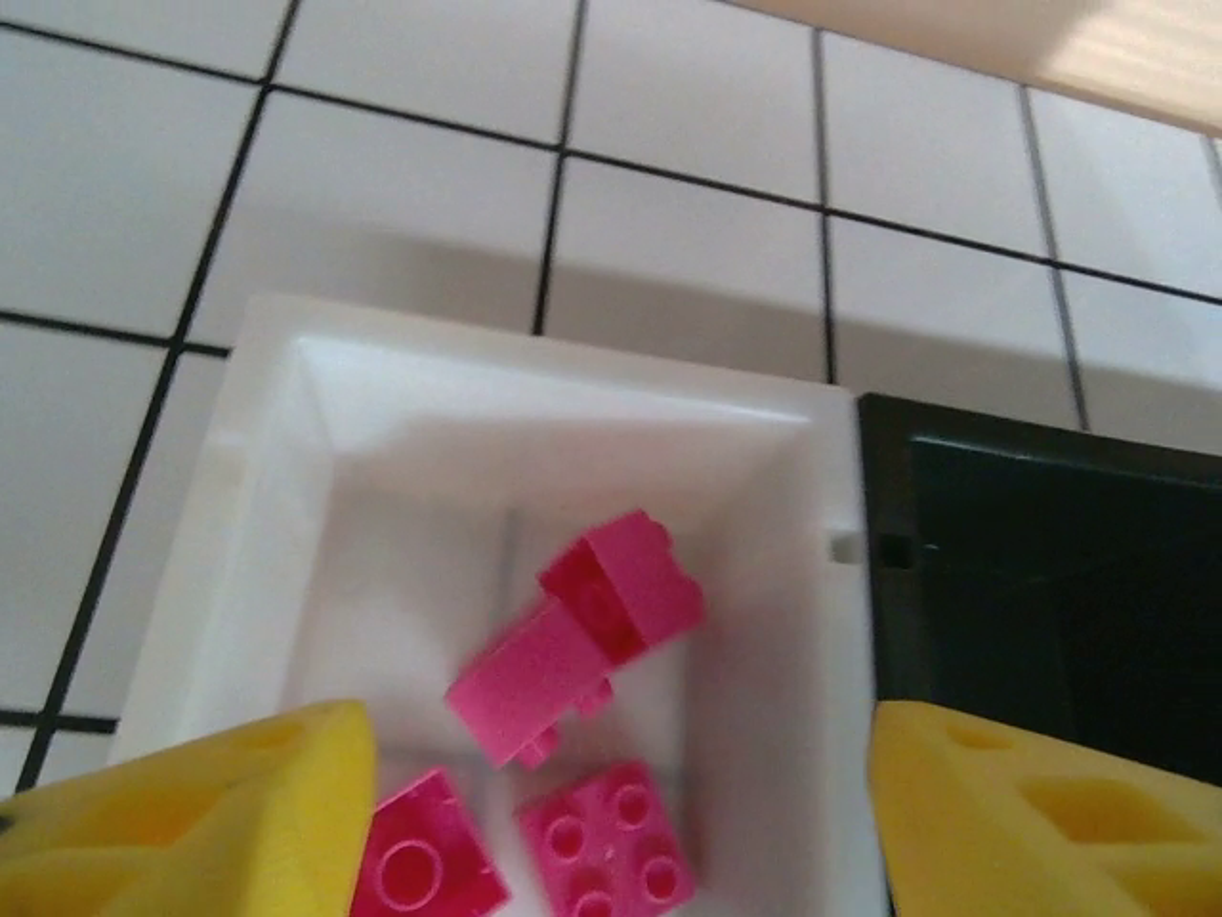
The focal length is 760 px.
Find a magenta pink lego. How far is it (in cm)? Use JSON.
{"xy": [617, 593], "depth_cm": 17.9}
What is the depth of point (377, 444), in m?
0.172
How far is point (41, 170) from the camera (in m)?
0.220
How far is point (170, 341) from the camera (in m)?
0.210
